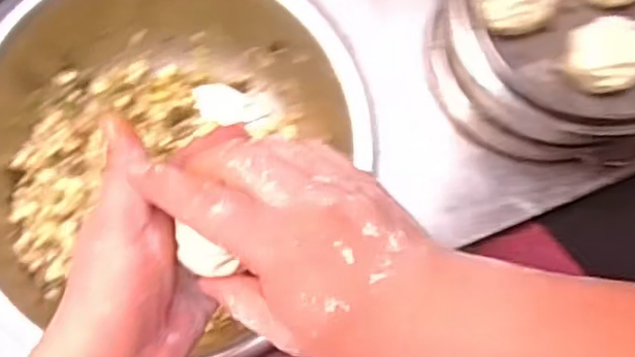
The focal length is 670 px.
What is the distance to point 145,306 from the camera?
0.950 ft

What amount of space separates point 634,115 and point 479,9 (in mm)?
121

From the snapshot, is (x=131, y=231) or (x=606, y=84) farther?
(x=606, y=84)

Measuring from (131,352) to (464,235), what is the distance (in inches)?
14.03

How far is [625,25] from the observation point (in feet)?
1.469

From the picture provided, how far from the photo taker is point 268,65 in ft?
1.901

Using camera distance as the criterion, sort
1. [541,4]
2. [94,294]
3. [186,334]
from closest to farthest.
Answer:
1. [94,294]
2. [186,334]
3. [541,4]

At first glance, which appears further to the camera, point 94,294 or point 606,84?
point 606,84

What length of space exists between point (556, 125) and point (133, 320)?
330 millimetres

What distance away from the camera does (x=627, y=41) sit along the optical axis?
1.460 ft

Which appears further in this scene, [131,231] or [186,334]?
[186,334]

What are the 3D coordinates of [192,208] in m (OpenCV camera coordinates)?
(-0.052, 0.013, 0.272)

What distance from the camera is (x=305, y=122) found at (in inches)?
22.85

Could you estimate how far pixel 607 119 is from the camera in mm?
475

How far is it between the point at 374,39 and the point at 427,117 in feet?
0.263

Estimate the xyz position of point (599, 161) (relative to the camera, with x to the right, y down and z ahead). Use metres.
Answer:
(0.219, -0.011, 0.571)

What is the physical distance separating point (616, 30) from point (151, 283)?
328 mm

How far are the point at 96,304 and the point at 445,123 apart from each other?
38.2 cm

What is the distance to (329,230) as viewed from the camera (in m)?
0.271

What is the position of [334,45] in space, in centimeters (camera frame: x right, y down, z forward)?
(0.9, -9.2, 48.7)

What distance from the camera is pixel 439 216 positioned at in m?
0.579

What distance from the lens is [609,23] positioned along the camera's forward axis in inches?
17.77

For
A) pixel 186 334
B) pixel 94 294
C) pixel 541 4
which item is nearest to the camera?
pixel 94 294
